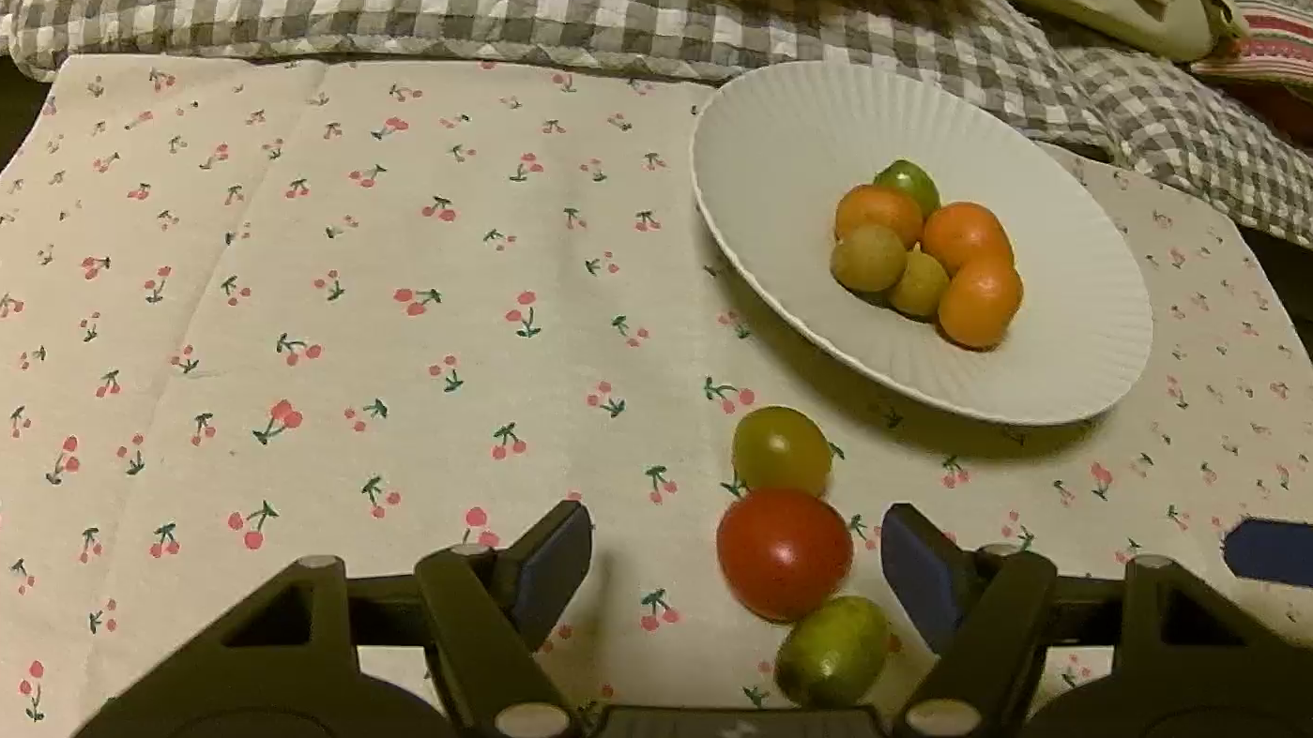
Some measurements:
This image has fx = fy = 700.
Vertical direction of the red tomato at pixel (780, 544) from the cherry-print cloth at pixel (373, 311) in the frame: down
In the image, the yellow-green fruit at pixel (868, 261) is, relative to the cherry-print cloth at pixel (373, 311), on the right.
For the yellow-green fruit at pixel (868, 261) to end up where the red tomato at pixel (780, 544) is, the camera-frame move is 3.8 centimetres left, 8.5 centimetres down and 7.7 centimetres back.
